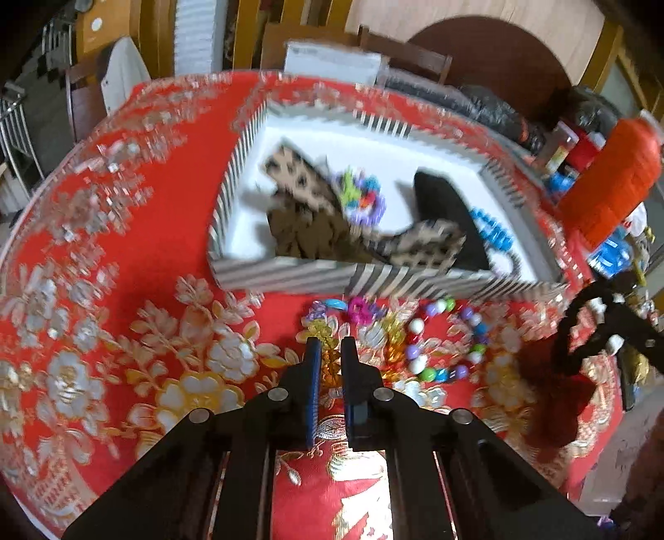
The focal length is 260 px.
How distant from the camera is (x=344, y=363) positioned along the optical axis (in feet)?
0.33

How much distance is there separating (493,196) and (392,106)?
27.7 centimetres

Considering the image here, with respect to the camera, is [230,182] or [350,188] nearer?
[230,182]

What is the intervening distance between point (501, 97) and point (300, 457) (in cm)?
151.3

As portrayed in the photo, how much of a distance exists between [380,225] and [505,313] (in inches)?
5.51

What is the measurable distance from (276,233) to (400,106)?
0.47 metres

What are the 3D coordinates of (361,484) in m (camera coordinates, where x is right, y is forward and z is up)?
(0.016, 0.106, -0.113)

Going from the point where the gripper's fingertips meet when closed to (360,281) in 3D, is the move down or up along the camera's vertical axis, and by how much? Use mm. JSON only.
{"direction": "up", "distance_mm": 34}

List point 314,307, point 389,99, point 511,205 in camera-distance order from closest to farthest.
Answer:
point 314,307
point 511,205
point 389,99

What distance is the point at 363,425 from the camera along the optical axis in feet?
0.23

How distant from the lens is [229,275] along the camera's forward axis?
0.13m

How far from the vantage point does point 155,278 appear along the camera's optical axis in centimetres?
14.4

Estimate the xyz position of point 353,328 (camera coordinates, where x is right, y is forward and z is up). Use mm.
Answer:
(13, 157, -31)

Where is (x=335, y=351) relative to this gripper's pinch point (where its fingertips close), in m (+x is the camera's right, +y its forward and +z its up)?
(0.002, 0.013, -0.007)

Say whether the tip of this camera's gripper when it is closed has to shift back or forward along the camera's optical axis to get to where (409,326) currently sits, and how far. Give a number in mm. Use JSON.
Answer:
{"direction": "forward", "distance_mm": 31}

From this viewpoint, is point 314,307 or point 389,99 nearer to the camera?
point 314,307

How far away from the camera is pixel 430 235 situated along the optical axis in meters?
0.15

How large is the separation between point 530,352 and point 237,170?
0.982 feet

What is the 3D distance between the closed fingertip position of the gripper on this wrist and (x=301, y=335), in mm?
25

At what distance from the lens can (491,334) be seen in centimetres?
17.7

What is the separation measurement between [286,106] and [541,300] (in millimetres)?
360

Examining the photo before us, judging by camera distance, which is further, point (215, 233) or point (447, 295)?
point (447, 295)

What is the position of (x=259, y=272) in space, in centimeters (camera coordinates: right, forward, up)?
(-3.9, 13.2, 0.3)

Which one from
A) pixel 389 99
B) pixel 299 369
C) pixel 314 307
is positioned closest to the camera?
pixel 299 369

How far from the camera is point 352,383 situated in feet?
0.28

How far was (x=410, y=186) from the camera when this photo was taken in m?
0.25

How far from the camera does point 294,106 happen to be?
245mm
